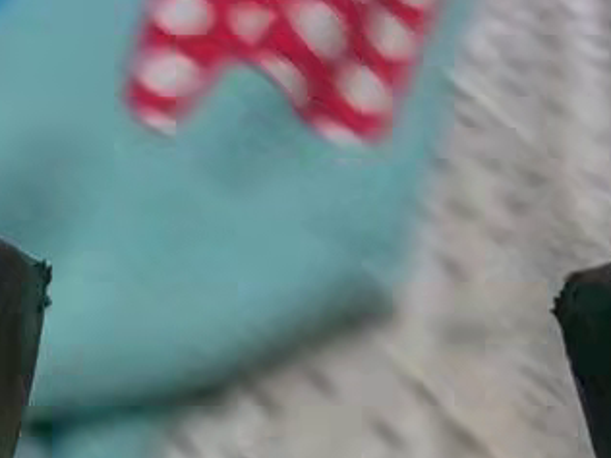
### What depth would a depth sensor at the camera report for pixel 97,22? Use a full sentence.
From where the picture was taken, pixel 97,22 is about 10.2 in away.

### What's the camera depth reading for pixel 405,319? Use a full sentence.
From where the picture was taken, pixel 405,319 is about 8.5 in away.

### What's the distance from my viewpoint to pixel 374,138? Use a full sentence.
Pixel 374,138 has a depth from the camera of 9.9 in.

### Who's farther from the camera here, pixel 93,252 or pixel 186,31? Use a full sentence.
Between pixel 93,252 and pixel 186,31, the object deeper in the scene is pixel 186,31.

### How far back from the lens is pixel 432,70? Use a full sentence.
Measured from the camera, pixel 432,70 is 11.1 in away.

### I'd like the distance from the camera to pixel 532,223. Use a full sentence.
Measured from the camera, pixel 532,223 is 9.9 in away.

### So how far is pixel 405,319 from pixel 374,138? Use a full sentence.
The straight-line distance between pixel 405,319 and pixel 374,138 is 2.5 in.

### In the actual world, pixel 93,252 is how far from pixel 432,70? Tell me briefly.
Straight-line distance, pixel 93,252 to pixel 432,70: 5.9 in.

